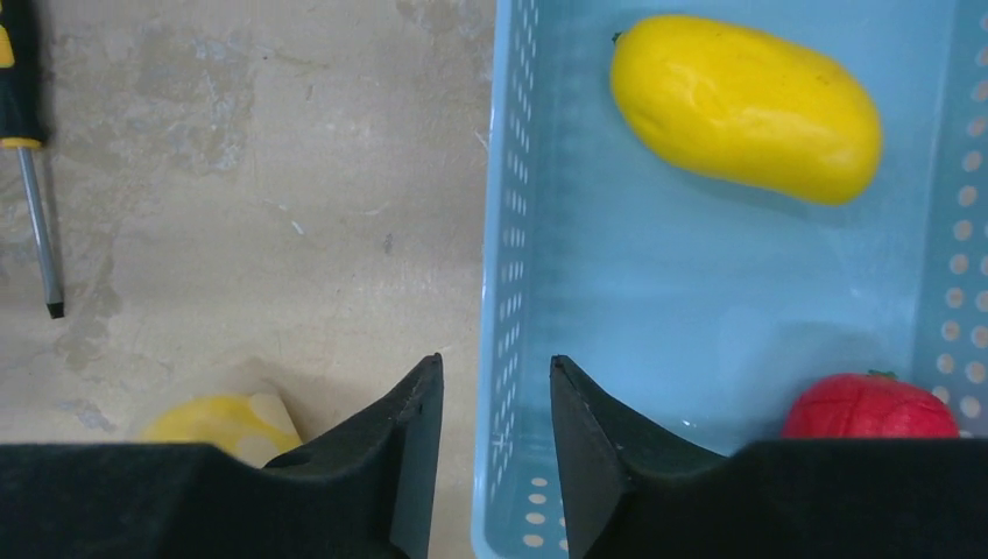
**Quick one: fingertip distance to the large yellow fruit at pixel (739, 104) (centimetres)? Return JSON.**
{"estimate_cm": 14.6}

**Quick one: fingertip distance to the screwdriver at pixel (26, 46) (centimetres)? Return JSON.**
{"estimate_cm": 33.9}

